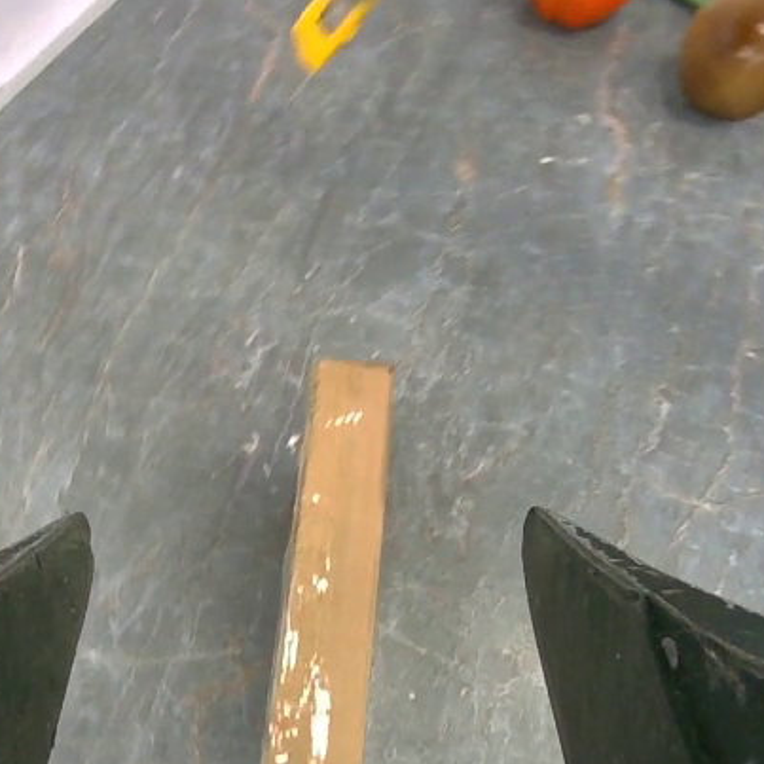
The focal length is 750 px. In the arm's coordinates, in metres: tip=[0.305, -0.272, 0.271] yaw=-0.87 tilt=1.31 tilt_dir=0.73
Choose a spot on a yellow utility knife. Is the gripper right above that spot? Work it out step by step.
Yellow utility knife: at (315, 42)
Going straight down, the gripper lands at: (343, 645)
Offset right in the picture ≈ -0.005 m
Offset up in the picture ≈ 0.267 m
Picture right, in the arm's axes = (cos(yaw), sin(yaw)) = (cos(-0.87), sin(-0.87)) = (0.645, -0.764)
Picture up, in the arm's axes = (-sin(yaw), cos(yaw)) = (0.764, 0.645)
Move = offset right × picture right + offset up × picture up = -0.005 × (0.645, -0.764) + 0.267 × (0.764, 0.645) = (0.201, 0.176) m
New position = tip + move = (0.305, -0.272) + (0.201, 0.176) = (0.506, -0.096) m
Length of the move = √(0.201² + 0.176²) = 0.267 m
Lined up (within 0.02 m)? 0.267 ≥ 0.02, so no
